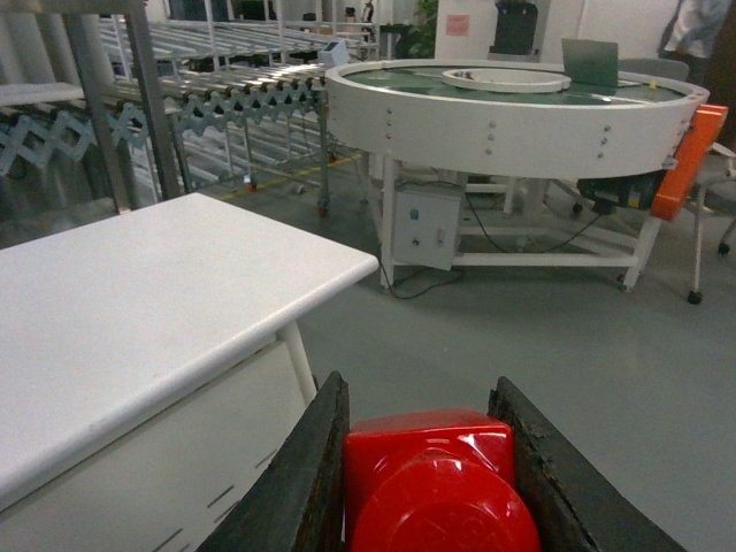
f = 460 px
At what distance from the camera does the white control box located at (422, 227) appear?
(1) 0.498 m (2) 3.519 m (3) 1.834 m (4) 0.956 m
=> (3) 1.834 m
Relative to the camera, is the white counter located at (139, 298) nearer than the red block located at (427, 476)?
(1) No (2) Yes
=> (1) No
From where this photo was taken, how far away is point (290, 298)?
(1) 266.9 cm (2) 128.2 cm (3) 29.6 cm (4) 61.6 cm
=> (4) 61.6 cm
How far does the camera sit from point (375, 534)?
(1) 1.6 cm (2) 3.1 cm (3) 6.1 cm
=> (3) 6.1 cm
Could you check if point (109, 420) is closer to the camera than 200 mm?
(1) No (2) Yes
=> (1) No
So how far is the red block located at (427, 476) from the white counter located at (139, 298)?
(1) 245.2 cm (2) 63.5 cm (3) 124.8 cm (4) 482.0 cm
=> (2) 63.5 cm
